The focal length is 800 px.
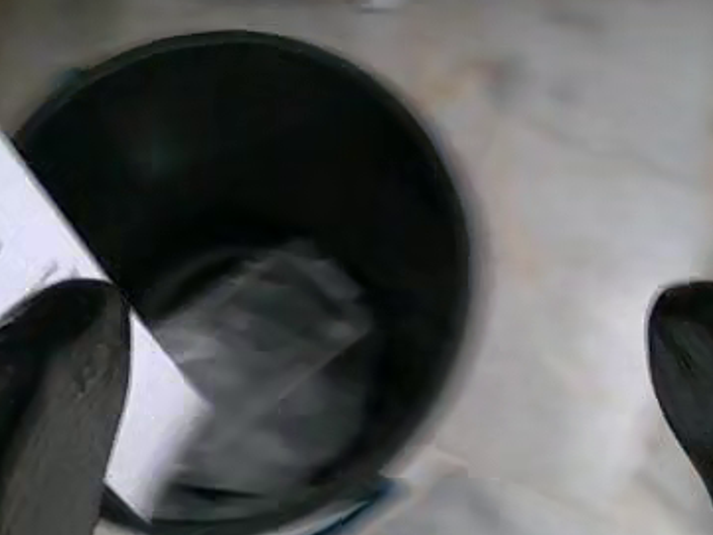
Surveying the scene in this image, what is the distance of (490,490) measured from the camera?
655 millimetres

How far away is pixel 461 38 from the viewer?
2.627ft

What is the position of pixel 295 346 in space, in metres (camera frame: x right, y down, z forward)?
(-0.051, 0.062, 0.634)

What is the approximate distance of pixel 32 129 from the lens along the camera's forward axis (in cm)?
44.2

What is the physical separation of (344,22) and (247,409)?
404 millimetres

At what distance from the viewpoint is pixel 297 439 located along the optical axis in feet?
2.05

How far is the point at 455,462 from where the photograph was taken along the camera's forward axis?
658mm

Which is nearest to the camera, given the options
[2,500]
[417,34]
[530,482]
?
[2,500]

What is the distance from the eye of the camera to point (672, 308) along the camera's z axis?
98 millimetres

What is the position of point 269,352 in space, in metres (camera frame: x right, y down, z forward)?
(-0.071, 0.066, 0.628)

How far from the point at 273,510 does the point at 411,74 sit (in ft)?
1.66

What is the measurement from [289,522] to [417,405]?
0.09 m

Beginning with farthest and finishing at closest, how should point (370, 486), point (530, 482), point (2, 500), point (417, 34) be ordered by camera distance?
point (417, 34) > point (530, 482) > point (370, 486) > point (2, 500)

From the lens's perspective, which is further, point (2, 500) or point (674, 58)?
point (674, 58)

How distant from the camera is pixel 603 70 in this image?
0.81m

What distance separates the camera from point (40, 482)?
0.07 meters

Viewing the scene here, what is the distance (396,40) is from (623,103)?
0.757 ft

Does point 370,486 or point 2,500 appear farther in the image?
point 370,486

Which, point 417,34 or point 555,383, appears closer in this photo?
point 555,383

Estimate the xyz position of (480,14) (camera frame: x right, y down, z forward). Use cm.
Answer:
(12.2, -25.5, 80.9)

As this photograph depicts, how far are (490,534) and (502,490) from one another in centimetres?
3.5

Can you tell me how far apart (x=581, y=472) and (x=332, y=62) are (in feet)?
1.31

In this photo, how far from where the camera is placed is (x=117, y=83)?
46.9 cm
